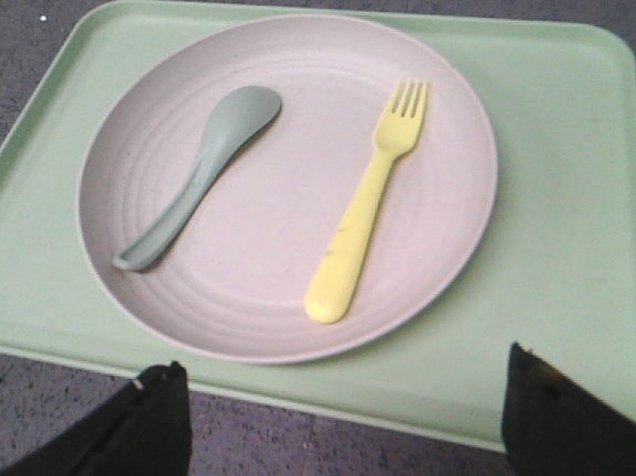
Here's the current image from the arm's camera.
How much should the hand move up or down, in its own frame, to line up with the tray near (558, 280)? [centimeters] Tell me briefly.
Shift 3.8 centimeters down.
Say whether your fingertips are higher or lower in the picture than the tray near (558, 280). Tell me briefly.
In the picture, the fingertips appear lower than the tray near (558, 280).
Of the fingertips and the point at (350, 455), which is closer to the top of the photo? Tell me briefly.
The fingertips are nearer the top of the photo than the point at (350, 455).
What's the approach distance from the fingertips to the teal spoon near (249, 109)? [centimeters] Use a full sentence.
For the fingertips to be even with the teal spoon near (249, 109), the arm must advance 23.8 centimeters.
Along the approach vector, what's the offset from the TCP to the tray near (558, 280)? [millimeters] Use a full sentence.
The remaining forward travel before the fingers are even with the tray near (558, 280) is 153 millimeters.
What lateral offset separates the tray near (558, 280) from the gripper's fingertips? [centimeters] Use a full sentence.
Seen from the wrist camera, the tray near (558, 280) is offset from the fingertips by 10.8 centimeters right.
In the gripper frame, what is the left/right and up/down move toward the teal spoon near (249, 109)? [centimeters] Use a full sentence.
It's 5.5 centimeters left and 3.6 centimeters up in the gripper's frame.
